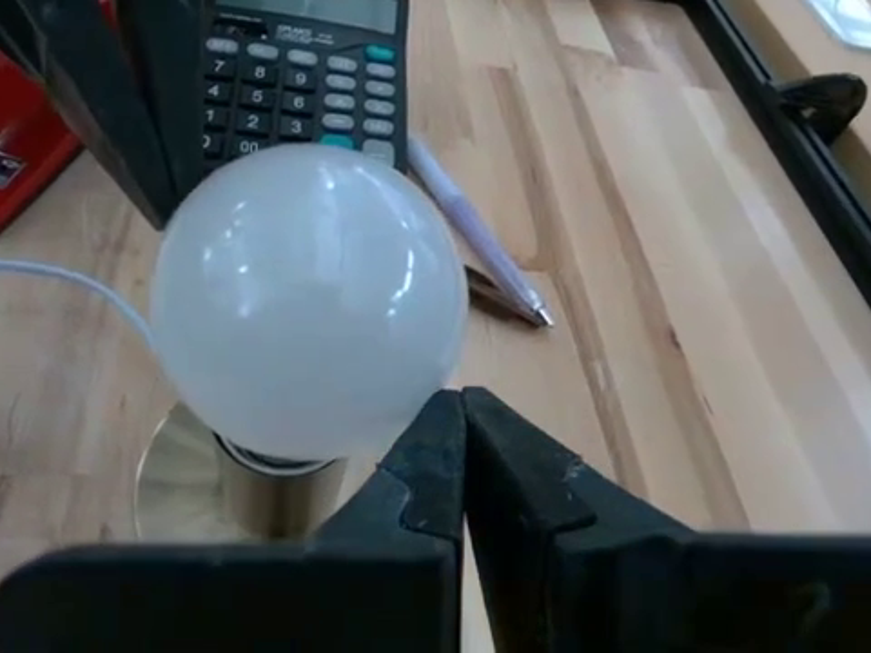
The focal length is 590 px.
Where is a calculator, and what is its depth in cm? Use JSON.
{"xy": [303, 75], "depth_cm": 32.2}
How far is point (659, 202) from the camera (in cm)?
36.0
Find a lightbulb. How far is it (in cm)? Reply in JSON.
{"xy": [311, 282], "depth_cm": 10.0}
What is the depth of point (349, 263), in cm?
10.2
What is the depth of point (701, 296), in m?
0.321
